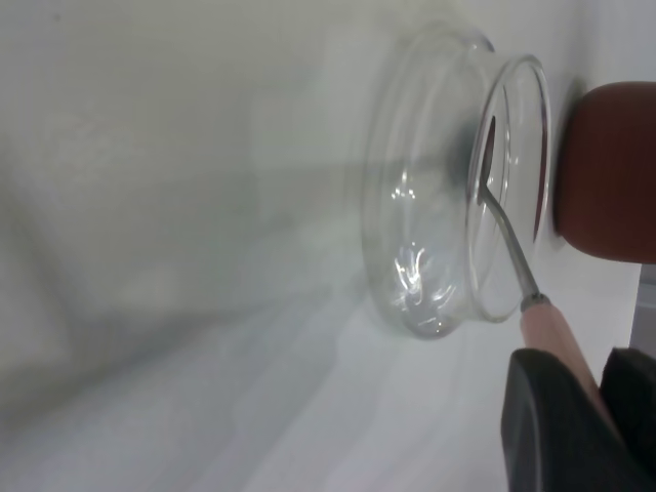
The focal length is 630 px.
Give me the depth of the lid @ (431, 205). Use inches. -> Somewhere near 7.8 in.
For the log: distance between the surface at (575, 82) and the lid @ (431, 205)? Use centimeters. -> Just about 18.1 cm.
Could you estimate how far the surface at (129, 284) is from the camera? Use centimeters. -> I'd estimate 10.6 cm.
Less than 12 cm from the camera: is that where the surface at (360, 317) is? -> no
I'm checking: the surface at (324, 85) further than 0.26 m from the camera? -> no
